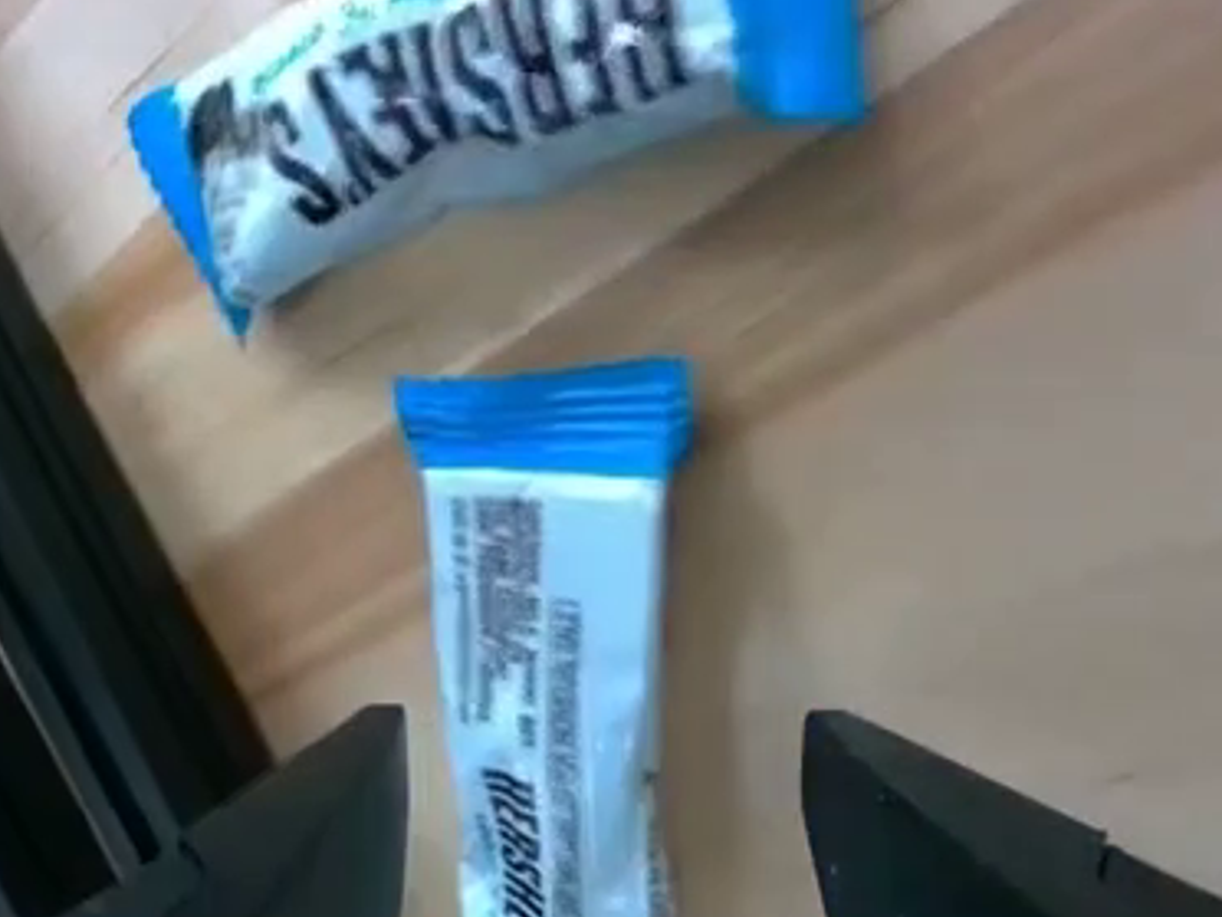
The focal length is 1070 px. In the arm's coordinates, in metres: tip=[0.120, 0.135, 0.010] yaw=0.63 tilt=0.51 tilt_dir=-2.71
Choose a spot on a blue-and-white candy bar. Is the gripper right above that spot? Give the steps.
Blue-and-white candy bar: pixel (553, 708)
Where the gripper would land: (661, 709)
Gap right in the image ≈ -0.013 m
Gap up in the image ≈ -0.001 m
Image right, in the arm's axes = (cos(yaw), sin(yaw)) = (cos(0.63), sin(0.63)) = (0.808, 0.589)
Image up, in the arm's axes = (-sin(yaw), cos(yaw)) = (-0.589, 0.808)
Move = gap right × image right + gap up × image up = -0.013 × (0.808, 0.589) + (-0.001) × (-0.589, 0.808) = (-0.010, -0.008) m
New position = tip + move = (0.120, 0.135) + (-0.010, -0.008) = (0.110, 0.127) m
Length of the move = √((-0.010)² + (-0.008)²) = 0.013 m
Lined up (within 0.02 m)? 0.013 < 0.02, so yes
